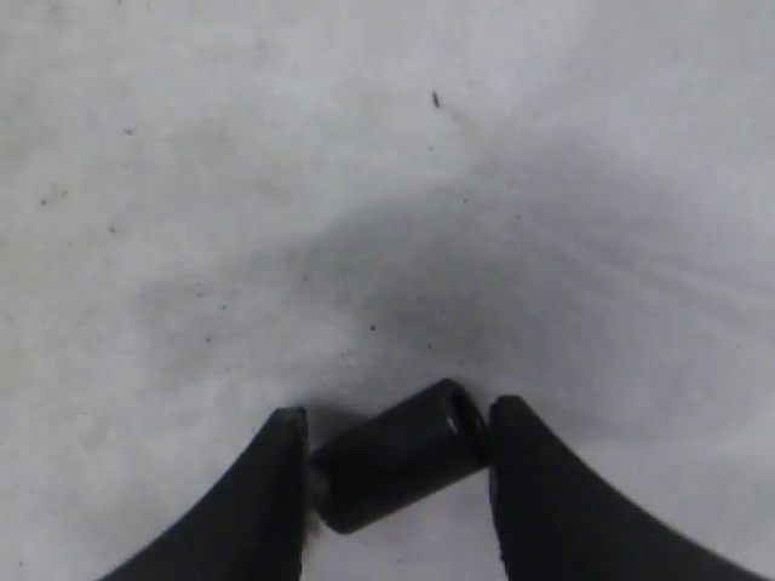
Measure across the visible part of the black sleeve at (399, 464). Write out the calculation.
Real span: about 1.8 cm
Edge pixels: (375, 417), (417, 500)
Apparent span = sqrt((417 - 375)^2 + (500 - 417)^2) = 93 px
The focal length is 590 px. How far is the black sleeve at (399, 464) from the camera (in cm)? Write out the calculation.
Depth = focal length * real span / apparent span = 590 * 1.8 / 93 = 11.4 cm
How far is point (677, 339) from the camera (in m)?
0.117
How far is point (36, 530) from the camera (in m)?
0.127
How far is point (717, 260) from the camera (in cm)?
11.0
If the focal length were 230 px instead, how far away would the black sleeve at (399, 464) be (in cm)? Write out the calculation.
Depth = focal length * real span / apparent span = 230 * 1.8 / 93 = 4.5 cm
